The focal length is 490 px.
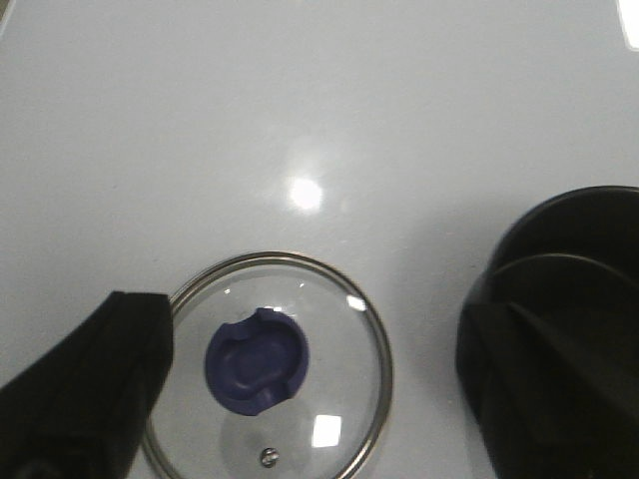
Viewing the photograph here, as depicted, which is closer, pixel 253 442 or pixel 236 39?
pixel 253 442

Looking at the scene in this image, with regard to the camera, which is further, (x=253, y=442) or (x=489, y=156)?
(x=489, y=156)

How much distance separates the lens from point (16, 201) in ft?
1.292

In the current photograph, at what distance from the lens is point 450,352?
0.335 m

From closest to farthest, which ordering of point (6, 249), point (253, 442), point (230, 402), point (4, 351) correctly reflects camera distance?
point (230, 402), point (253, 442), point (4, 351), point (6, 249)

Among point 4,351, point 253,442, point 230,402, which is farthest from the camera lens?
point 4,351

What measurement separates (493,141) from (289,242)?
0.189 metres

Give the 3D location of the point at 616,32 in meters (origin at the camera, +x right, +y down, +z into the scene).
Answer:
(0.270, -0.169, 0.450)

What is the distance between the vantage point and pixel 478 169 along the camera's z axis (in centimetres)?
39.4

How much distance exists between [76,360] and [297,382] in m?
0.201

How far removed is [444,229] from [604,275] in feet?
0.372

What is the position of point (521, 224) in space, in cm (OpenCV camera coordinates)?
(11.5, 0.4, 28.0)

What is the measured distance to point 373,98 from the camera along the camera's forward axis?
428 millimetres

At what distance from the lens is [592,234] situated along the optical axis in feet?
1.059

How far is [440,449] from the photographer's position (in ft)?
1.017

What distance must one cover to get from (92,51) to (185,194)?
18.2cm

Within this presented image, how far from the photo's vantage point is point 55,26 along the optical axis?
472 mm

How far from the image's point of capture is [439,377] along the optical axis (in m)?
0.329

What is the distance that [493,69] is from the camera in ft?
1.434

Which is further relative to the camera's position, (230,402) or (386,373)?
(386,373)

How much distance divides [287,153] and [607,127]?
26.5cm

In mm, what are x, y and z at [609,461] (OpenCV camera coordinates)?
(41, 35, 70)

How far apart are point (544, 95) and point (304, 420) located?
32.8cm
